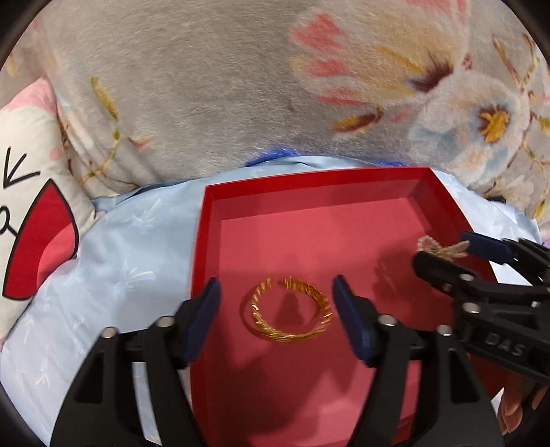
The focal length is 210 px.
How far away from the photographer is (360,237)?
0.195m

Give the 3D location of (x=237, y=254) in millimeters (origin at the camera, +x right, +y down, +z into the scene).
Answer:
(-34, 28, 189)

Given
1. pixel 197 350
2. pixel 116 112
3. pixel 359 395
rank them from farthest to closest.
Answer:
pixel 116 112, pixel 359 395, pixel 197 350

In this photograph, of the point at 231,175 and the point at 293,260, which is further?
the point at 231,175

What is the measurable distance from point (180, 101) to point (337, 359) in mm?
276

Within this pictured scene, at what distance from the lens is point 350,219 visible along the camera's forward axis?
20.8cm

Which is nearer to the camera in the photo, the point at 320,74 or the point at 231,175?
the point at 320,74

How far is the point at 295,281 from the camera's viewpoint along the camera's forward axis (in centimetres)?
17.0

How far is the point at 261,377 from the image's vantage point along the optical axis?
0.409 ft

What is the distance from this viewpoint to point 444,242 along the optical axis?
0.173 m

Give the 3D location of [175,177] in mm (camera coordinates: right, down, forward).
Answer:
(-135, -63, 261)

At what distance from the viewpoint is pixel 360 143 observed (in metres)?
0.213

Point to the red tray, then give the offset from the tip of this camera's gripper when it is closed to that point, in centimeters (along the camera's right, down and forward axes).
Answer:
(378, 182), offset (10.9, -7.8, 6.9)

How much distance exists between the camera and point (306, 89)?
0.560ft

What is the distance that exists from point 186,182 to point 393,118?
0.262m

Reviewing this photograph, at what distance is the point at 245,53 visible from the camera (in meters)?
0.141

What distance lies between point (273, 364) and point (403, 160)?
0.869 feet

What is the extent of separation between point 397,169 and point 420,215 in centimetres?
6.7
